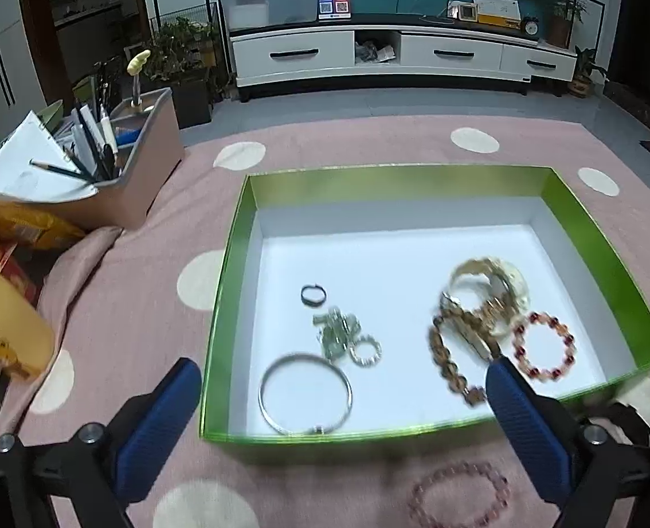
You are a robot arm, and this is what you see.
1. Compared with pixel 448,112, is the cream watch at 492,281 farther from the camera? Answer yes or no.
no
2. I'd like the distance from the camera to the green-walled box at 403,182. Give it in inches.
11.1
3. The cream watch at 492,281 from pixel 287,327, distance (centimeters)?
16.2
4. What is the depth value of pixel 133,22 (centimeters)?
251.2
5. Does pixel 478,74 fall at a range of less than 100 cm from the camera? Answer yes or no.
no
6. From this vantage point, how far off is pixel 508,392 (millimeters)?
90
